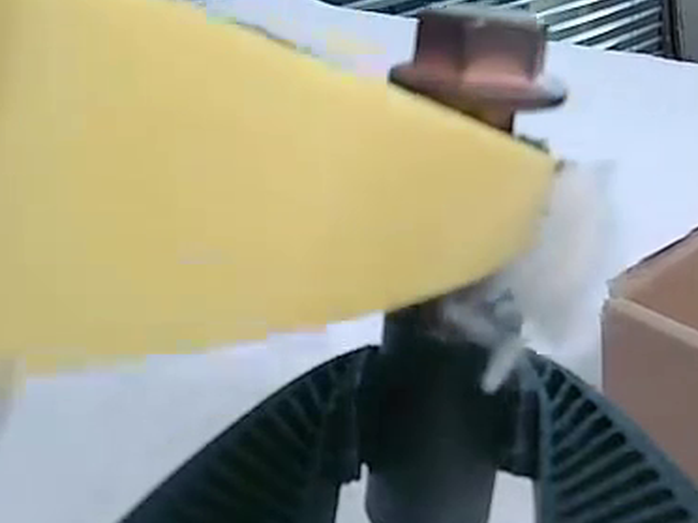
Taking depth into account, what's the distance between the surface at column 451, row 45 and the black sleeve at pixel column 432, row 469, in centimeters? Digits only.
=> 5.5
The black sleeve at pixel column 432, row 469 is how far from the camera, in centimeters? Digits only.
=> 11.3
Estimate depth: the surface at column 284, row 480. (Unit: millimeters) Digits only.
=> 97
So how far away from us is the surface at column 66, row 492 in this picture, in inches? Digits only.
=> 8.4
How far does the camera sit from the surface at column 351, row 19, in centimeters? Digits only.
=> 59.9
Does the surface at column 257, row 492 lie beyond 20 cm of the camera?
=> No
